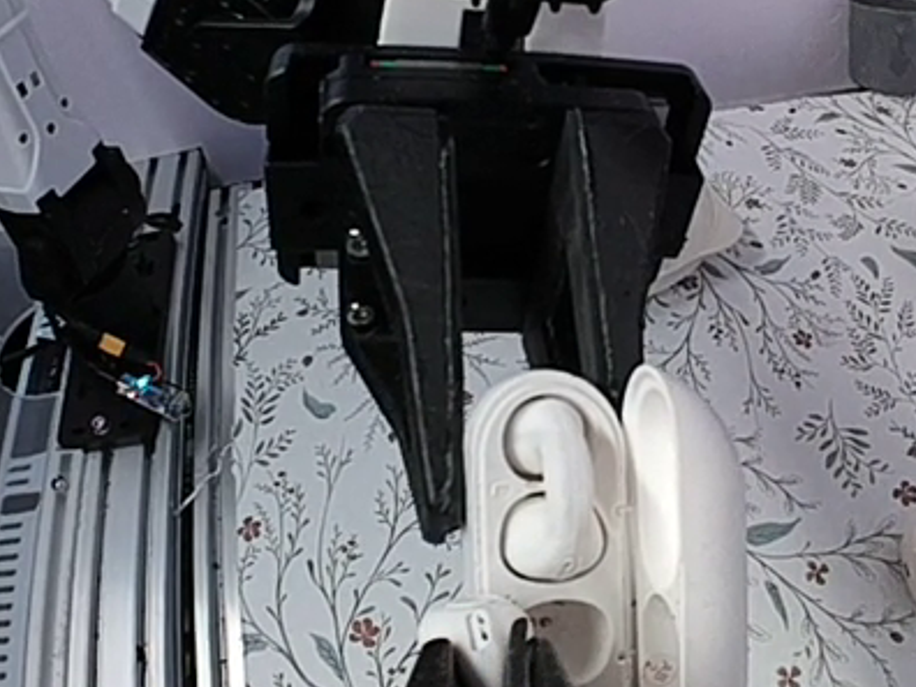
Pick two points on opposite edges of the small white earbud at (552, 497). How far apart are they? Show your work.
Physical size ~ 2.7 cm
Opposite edges: (552, 399), (552, 581)
Apparent size = 581 - 399 = 182 px
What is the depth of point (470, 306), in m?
0.189
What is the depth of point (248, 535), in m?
0.411
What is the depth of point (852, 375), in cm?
46.5
